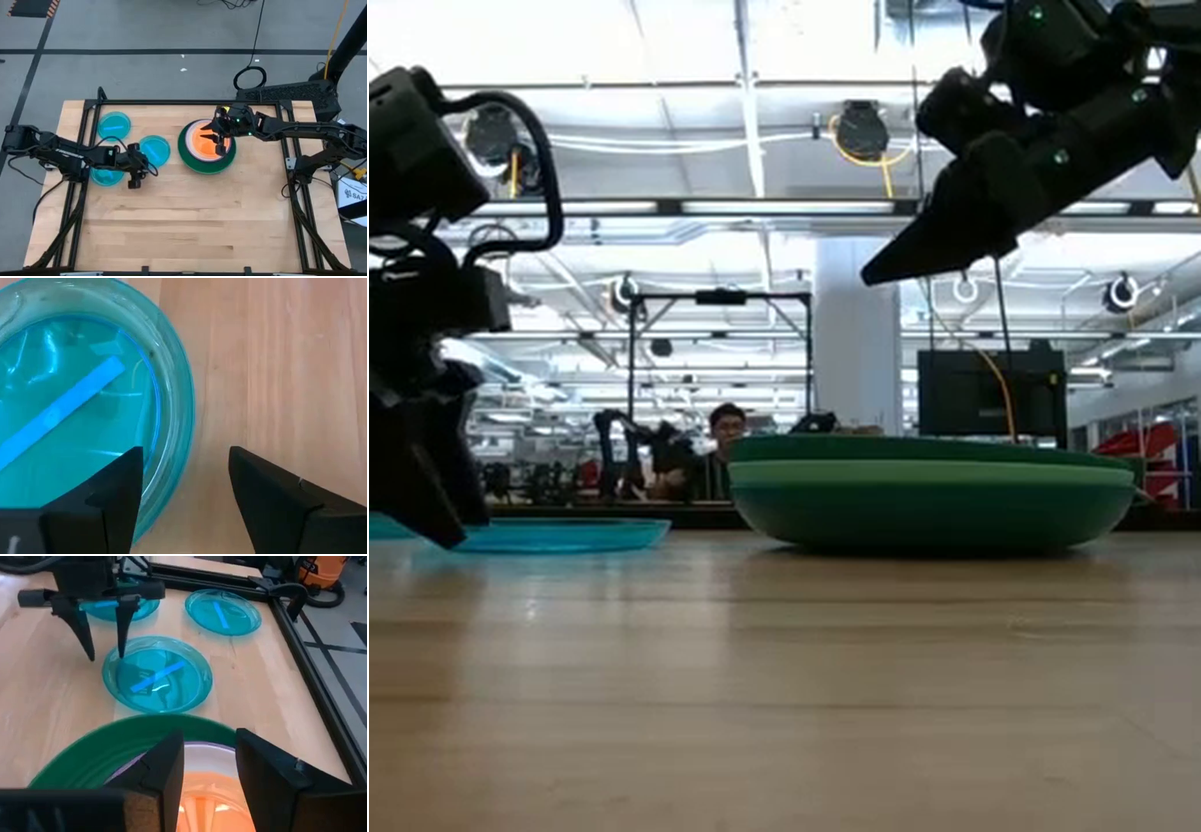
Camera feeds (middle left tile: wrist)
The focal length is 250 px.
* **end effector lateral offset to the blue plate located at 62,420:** 6.1 centimetres to the left
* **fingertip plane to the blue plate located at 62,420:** 2.0 centimetres
